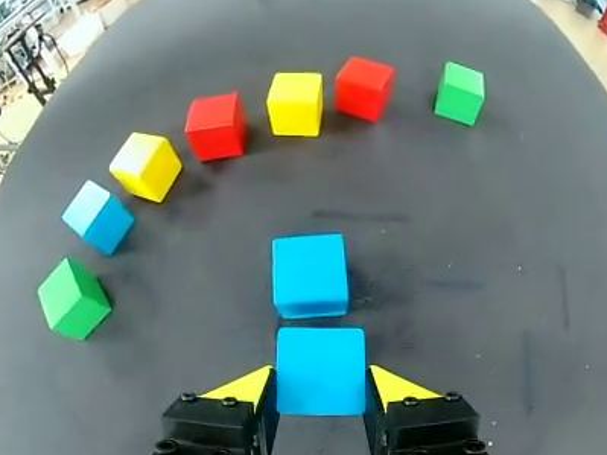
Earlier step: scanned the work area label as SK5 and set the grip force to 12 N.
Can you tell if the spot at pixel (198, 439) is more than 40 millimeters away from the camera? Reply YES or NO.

YES

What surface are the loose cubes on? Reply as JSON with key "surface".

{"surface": "dark grey tabletop"}

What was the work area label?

The work area label was SK5.

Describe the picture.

A gripper holds a cube above a dark surface, with other red, yellow, green and blue cubes spread out in an arc and one more just ahead of the gripper.

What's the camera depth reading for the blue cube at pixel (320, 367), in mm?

94 millimeters

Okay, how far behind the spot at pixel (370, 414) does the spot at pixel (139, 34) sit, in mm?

237 millimeters

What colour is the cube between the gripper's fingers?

Blue

